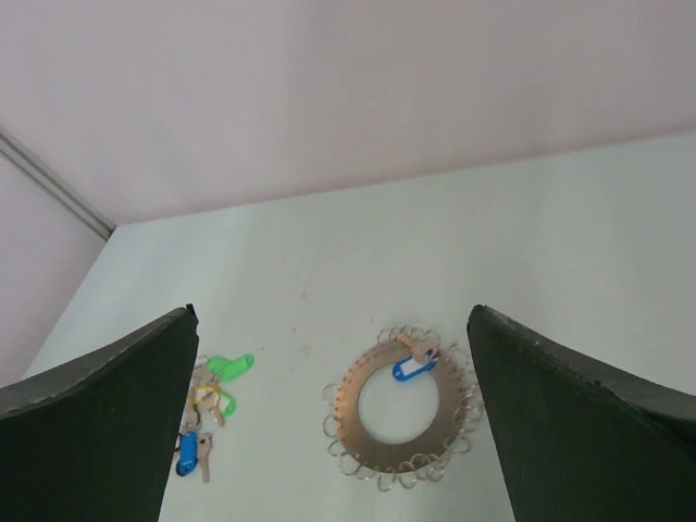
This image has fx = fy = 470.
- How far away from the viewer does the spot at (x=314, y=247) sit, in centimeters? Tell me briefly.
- Around 66.7 cm.
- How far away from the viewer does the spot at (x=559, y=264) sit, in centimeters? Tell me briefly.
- Around 49.2 cm.
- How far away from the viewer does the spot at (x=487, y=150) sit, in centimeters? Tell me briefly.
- Around 61.9 cm.
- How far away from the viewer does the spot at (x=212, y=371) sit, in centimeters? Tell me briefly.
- Around 59.7 cm.
